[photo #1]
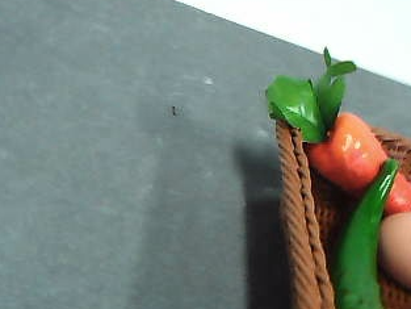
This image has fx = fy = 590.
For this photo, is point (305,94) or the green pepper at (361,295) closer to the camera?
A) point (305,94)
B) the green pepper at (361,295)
B
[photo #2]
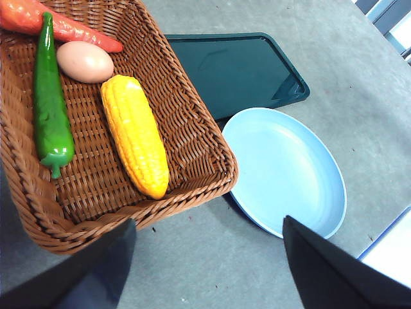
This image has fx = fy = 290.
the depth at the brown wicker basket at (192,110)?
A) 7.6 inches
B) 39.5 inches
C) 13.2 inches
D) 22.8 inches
C
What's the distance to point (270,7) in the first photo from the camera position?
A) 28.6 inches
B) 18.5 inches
A
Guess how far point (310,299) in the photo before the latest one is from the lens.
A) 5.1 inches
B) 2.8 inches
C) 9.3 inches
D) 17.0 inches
C
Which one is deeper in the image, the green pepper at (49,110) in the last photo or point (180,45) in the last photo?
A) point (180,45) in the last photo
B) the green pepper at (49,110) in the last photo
A
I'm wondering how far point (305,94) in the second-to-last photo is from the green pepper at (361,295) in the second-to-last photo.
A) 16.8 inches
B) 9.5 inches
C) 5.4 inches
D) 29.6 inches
C
